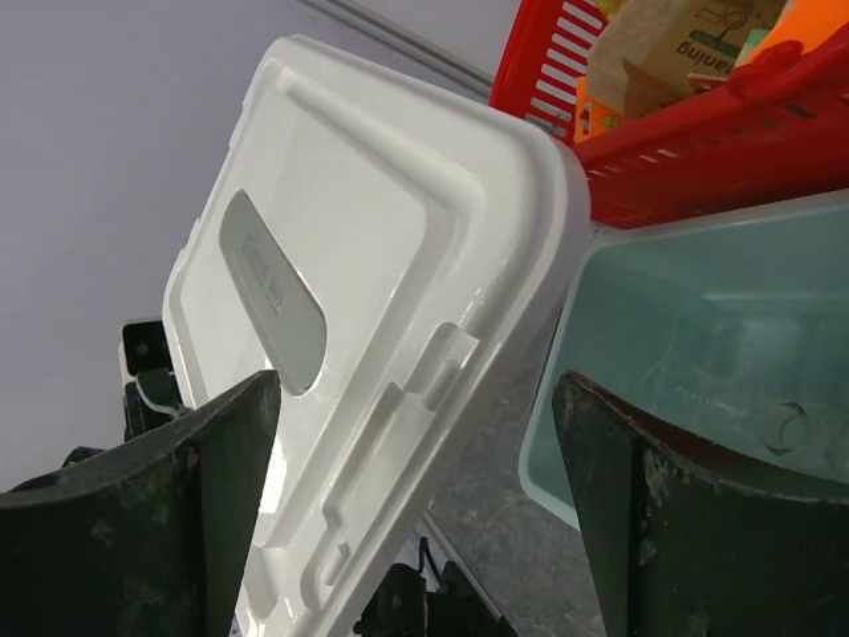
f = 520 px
- In which direction and by how much should the end effector translate sideways to align with the lid? Report lengths in cm. Digits only. Use signs: + is left.
= 0.9
- Going 4 centimeters along the direction the fingers point: short of the lid still?
= yes
